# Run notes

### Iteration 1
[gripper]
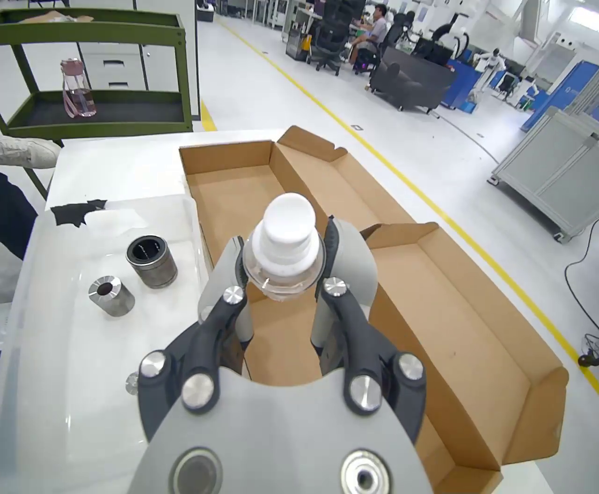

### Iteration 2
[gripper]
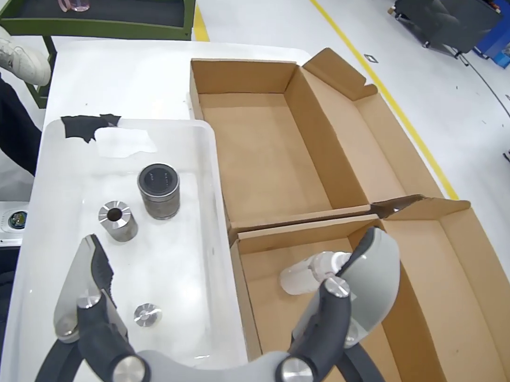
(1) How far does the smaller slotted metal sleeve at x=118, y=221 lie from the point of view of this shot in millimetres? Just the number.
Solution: 269
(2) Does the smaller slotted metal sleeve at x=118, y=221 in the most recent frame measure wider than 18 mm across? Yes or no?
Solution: yes
